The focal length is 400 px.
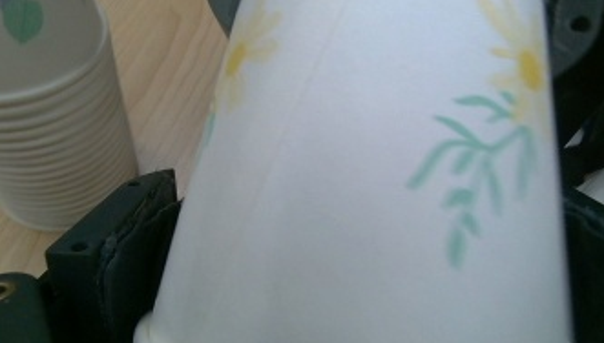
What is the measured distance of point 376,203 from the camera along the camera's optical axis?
0.053 metres

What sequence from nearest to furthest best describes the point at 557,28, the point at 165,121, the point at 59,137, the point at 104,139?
the point at 557,28 < the point at 59,137 < the point at 104,139 < the point at 165,121

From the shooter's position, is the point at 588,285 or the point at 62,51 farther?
the point at 62,51

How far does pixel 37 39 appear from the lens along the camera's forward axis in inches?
4.97

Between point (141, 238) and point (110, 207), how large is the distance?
0.010 metres

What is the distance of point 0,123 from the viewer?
13.9cm

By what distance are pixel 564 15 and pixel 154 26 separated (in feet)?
0.933

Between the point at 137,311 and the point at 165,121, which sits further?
the point at 165,121

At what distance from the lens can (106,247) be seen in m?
0.065

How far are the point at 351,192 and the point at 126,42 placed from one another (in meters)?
0.290

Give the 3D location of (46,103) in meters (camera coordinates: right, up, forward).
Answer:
(-0.091, 0.024, 0.140)

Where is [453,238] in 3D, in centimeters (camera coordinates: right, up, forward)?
(2.0, -0.9, 5.3)

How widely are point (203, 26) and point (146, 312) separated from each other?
0.934 ft

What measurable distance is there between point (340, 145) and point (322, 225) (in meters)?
0.011

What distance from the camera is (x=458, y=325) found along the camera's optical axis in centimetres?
5.1

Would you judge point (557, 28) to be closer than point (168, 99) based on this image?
Yes

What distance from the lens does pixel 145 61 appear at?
28.4 centimetres

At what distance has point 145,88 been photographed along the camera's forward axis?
269mm

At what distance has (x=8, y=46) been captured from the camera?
4.80 inches

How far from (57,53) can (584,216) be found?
0.510 feet

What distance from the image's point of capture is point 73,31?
13.6 cm

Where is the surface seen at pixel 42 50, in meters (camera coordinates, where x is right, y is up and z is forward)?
(-0.085, 0.040, 0.129)

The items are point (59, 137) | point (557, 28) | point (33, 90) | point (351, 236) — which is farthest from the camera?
point (59, 137)
